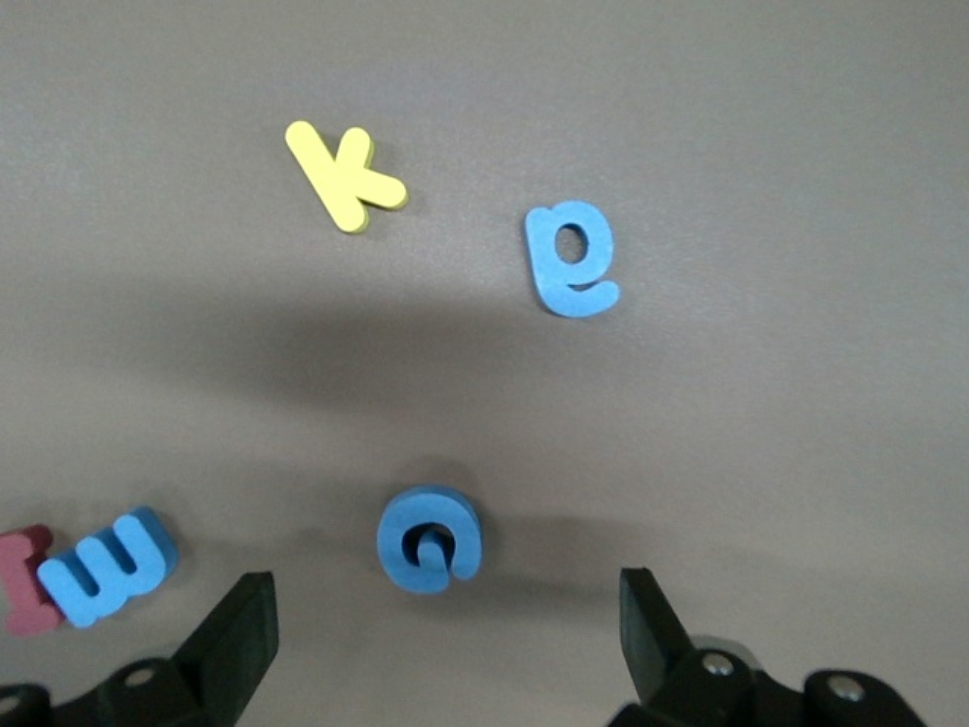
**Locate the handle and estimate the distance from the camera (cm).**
No handle in view

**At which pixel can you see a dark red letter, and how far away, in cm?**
[23, 580], 17.7 centimetres

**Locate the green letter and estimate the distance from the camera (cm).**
Not found

